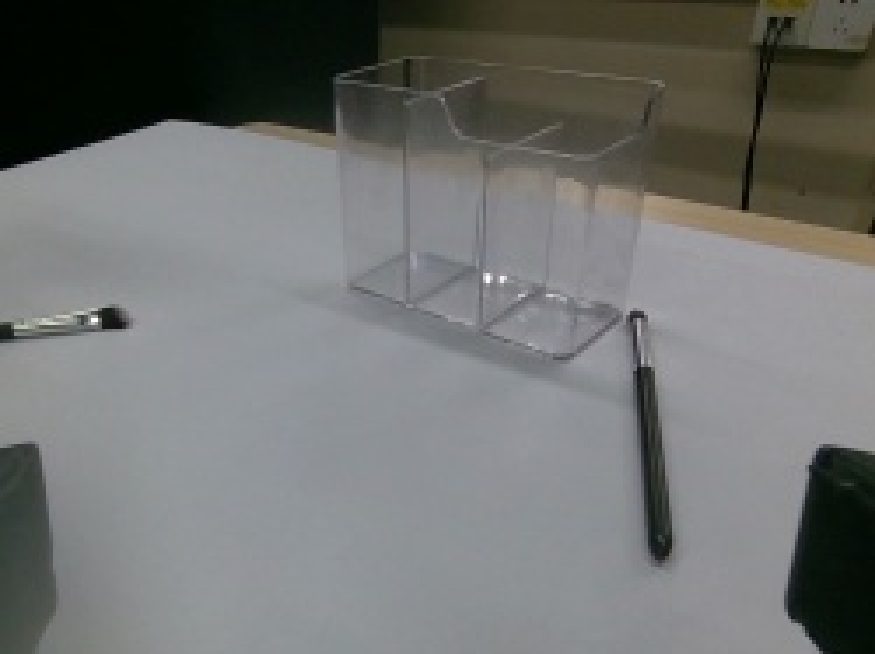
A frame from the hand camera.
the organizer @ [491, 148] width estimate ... 13.3cm
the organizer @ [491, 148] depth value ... 29.0cm
